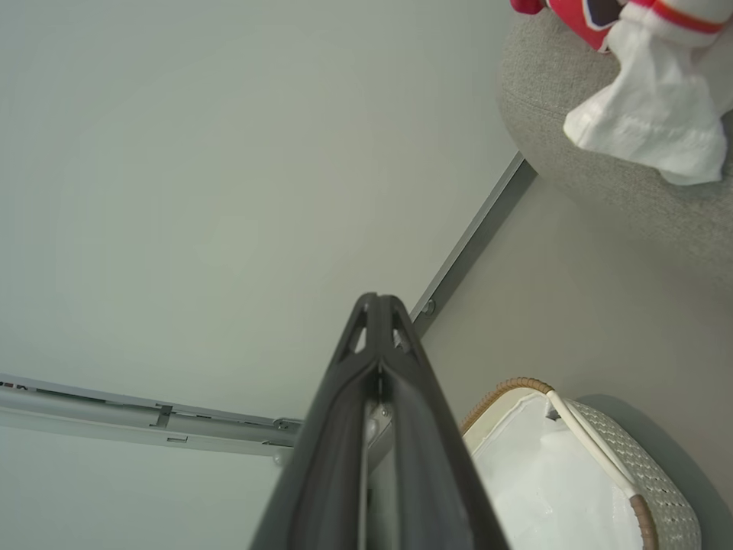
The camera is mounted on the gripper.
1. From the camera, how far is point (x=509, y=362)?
Its depth is about 627 millimetres.
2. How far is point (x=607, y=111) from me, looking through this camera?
Estimated at 139 millimetres.
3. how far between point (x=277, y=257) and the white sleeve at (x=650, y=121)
My estimate is 597 millimetres.
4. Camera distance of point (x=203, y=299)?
687 millimetres from the camera.
